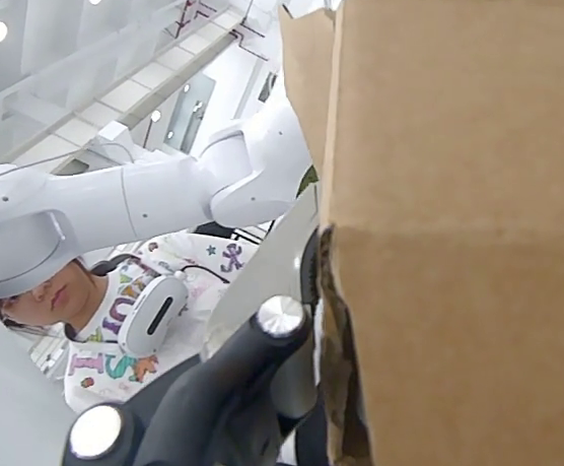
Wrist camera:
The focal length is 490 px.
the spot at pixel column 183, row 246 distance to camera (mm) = 1034
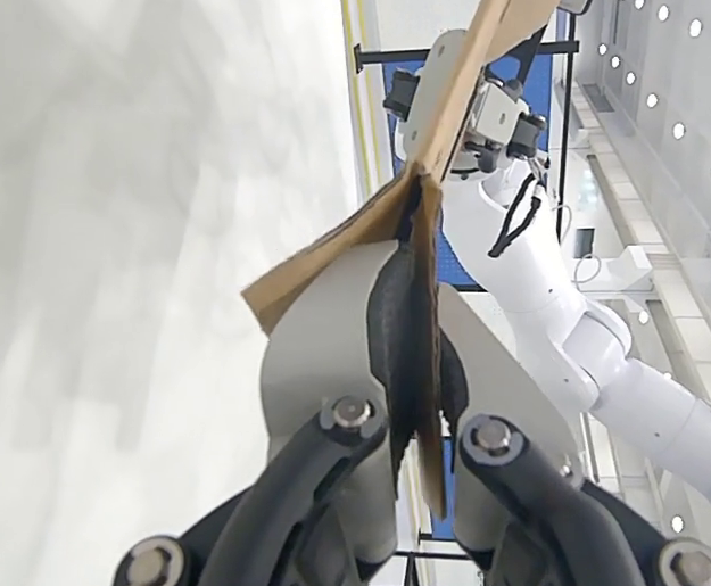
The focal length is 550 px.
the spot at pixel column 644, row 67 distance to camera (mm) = 6244
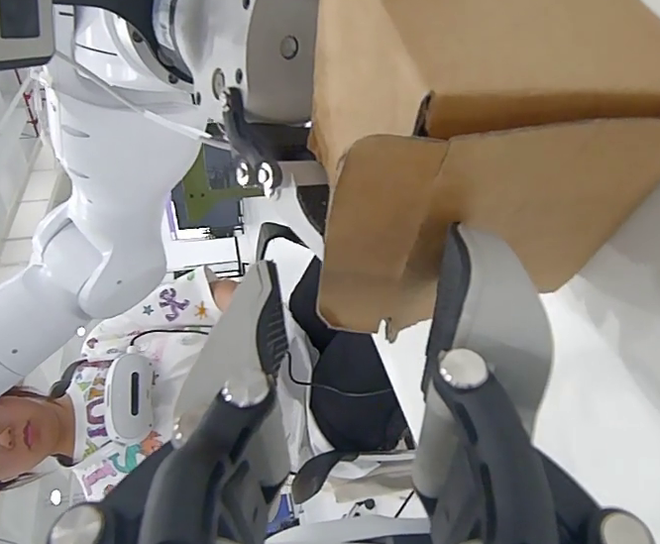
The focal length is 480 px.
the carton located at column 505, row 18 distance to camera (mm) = 103
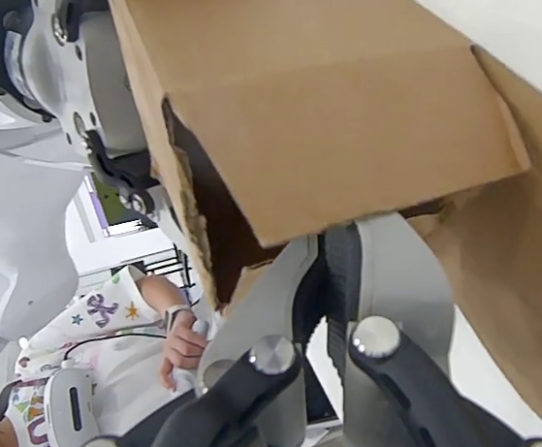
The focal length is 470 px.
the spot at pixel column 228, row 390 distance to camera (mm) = 81
